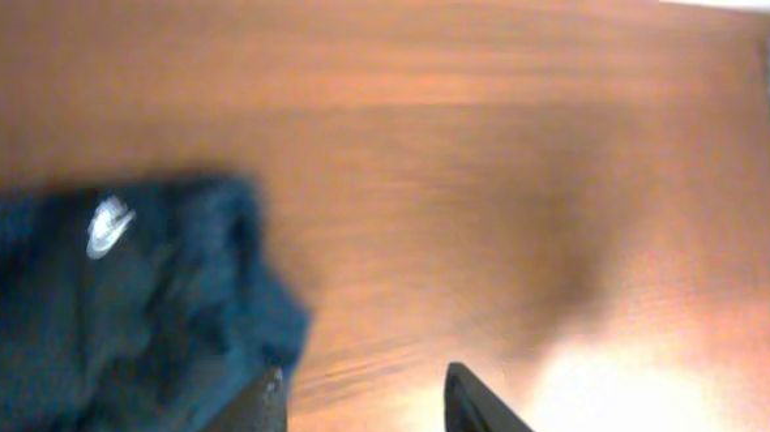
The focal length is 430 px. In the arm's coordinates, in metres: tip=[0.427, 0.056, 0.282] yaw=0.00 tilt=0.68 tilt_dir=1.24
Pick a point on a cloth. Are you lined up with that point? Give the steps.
Cloth: at (110, 346)
Going straight down, the gripper lands at: (284, 332)
Offset right in the image ≈ -0.120 m
Offset up in the image ≈ -0.009 m
Image right, in the arm's axes = (cos(yaw), sin(yaw)) = (cos(0.00), sin(0.00)) = (1.000, 0.000)
Image up, in the arm's axes = (-sin(yaw), cos(yaw)) = (0.000, 1.000)
Move = offset right × image right + offset up × image up = -0.120 × (1.000, 0.000) + (-0.009) × (0.000, 1.000) = (-0.120, -0.009) m
Goal = tip + move = (0.427, 0.056) + (-0.120, -0.009) = (0.307, 0.047) m
Length of the move = √((-0.120)² + (-0.009)²) = 0.120 m
Lined up (within 0.02 m)? 0.120 ≥ 0.02, so no
